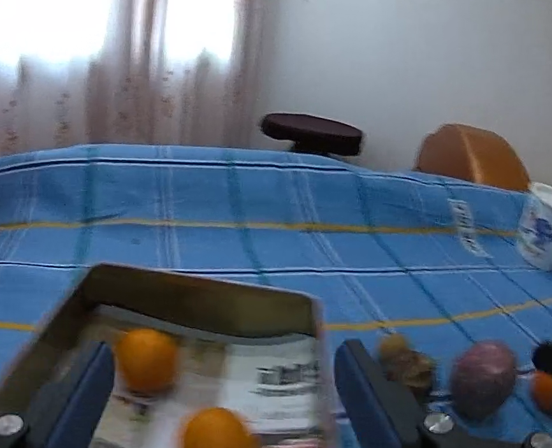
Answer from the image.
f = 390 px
does the camera sit more than 90 centimetres from pixel [225, 63]
Answer:
yep
Need to know how much deeper pixel [152, 88] is than pixel [137, 439]. Roughly is fine. Say it as you would aloud.
Answer:
one hundred thirty-three centimetres
Could you estimate how far pixel [320, 171] is from the camera? Roughly is fine. Say it as you would aloud.
Answer:
forty-six centimetres
I'd like the distance from the camera to pixel [322, 18]. Roughly is fine. Say it as you would aloud.
Answer:
two hundred thirty-four centimetres
What distance separates pixel [433, 66] from the camera? Roughly is fine. Say it as you would aloud.
Answer:
two hundred twenty-six centimetres
What's the camera depth reading for pixel [368, 16]? Roughly is fine. Say it as you would aloud.
Answer:
two hundred twenty-six centimetres
